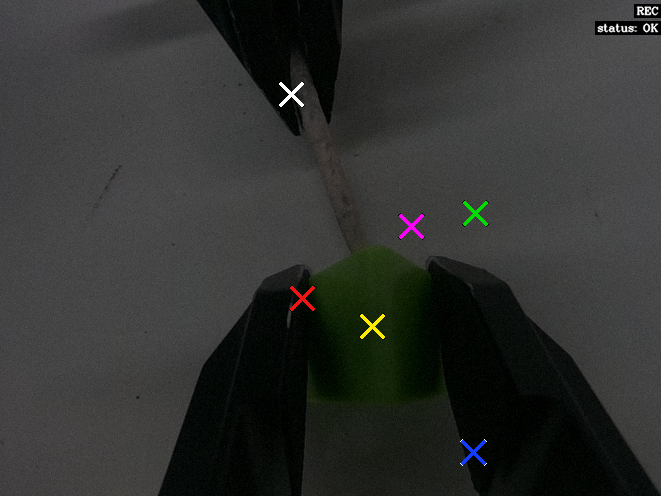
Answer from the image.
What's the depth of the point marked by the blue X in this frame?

7.0 cm

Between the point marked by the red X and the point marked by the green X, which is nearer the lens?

the point marked by the red X

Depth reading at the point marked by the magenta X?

10.6 cm

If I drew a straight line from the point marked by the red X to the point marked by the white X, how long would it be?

4.8 cm

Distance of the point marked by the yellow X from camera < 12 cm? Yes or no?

yes

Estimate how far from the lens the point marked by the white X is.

9.5 cm

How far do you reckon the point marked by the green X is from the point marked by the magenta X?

1.7 cm

